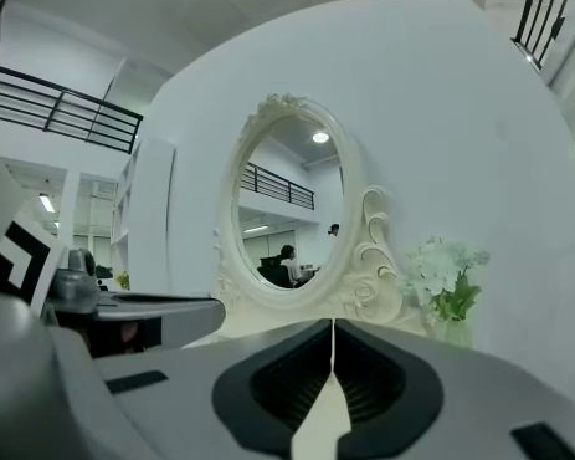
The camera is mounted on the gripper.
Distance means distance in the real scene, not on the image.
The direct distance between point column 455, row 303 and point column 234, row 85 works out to 1296 mm.
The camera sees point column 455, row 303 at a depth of 219 mm.
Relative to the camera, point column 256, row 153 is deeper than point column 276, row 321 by 183 mm.
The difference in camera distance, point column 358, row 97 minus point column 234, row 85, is -436 mm.
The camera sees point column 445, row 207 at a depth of 322 mm.
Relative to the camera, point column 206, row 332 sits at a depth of 138 mm.
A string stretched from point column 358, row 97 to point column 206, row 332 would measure 642 mm.
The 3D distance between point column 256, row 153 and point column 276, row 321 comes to 609 mm.
